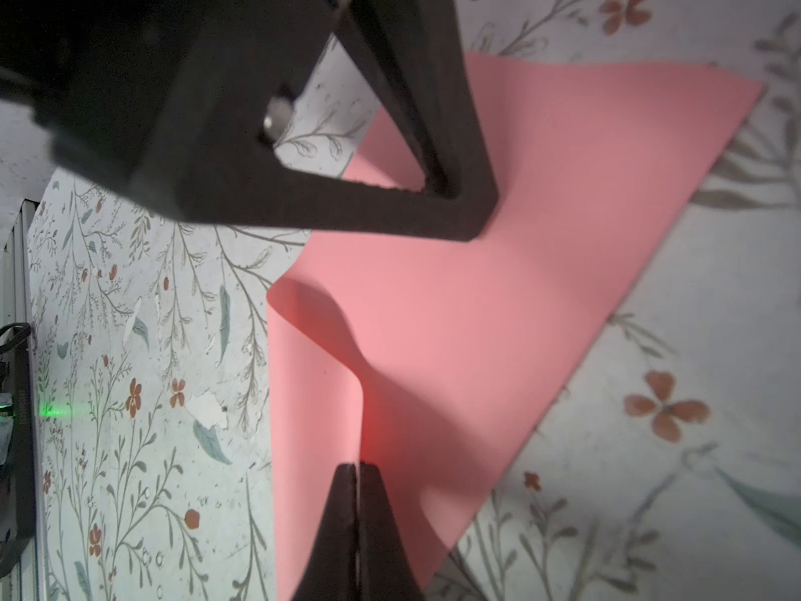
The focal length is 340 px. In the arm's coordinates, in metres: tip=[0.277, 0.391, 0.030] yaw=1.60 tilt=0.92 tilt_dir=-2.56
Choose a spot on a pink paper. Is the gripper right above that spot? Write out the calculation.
Pink paper: at (429, 341)
Going straight down, the gripper lands at: (375, 476)
Gap right in the picture ≈ 0.021 m
Gap up in the picture ≈ 0.036 m
Picture right, in the arm's axes = (cos(yaw), sin(yaw)) = (cos(1.60), sin(1.60)) = (-0.029, 1.000)
Picture up, in the arm's axes = (-sin(yaw), cos(yaw)) = (-1.000, -0.029)
Move = gap right × picture right + gap up × picture up = 0.021 × (-0.029, 1.000) + 0.036 × (-1.000, -0.029) = (-0.037, 0.020) m
New position = tip + move = (0.277, 0.391) + (-0.037, 0.020) = (0.240, 0.411) m
Length of the move = √((-0.037)² + 0.020²) = 0.042 m
Lined up (within 0.02 m)? 0.042 ≥ 0.02, so no
